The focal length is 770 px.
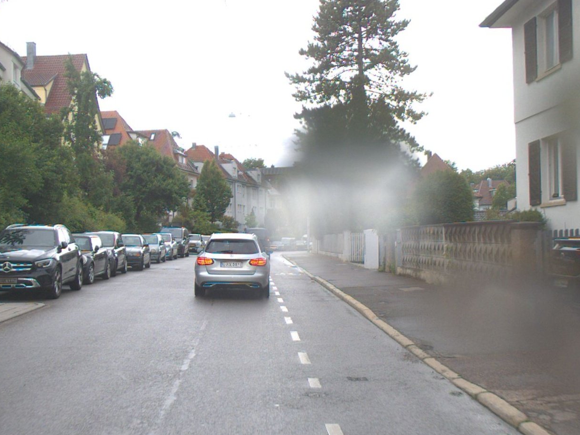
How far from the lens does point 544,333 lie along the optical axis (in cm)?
1039

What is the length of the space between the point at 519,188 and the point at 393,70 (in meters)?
24.0

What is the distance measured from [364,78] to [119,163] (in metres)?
27.7

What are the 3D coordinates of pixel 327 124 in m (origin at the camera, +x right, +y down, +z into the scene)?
(2.12, -4.99, 43.34)

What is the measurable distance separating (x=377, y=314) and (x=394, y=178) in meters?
32.1

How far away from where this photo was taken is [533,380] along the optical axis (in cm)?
740

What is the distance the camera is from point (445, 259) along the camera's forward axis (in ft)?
61.4

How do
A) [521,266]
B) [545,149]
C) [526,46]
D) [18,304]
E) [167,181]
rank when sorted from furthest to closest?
[167,181], [526,46], [545,149], [18,304], [521,266]

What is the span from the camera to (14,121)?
32.0m

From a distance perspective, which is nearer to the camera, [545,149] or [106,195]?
[545,149]

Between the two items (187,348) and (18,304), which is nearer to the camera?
(187,348)

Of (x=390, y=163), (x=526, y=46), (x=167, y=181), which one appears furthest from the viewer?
(x=167, y=181)

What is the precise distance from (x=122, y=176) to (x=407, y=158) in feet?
72.5

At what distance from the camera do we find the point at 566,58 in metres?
18.4

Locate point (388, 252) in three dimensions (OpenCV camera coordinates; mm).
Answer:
(3425, 1180, 26797)

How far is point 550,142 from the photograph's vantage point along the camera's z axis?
20196 millimetres

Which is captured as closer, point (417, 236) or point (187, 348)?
point (187, 348)

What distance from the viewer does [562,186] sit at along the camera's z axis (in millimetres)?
19422

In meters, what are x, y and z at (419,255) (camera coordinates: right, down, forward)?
(3.66, 1.02, 21.74)

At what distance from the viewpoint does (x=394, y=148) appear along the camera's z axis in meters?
48.1

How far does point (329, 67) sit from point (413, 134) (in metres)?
7.07

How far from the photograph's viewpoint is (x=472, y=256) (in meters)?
16.3

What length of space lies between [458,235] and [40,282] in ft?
30.6
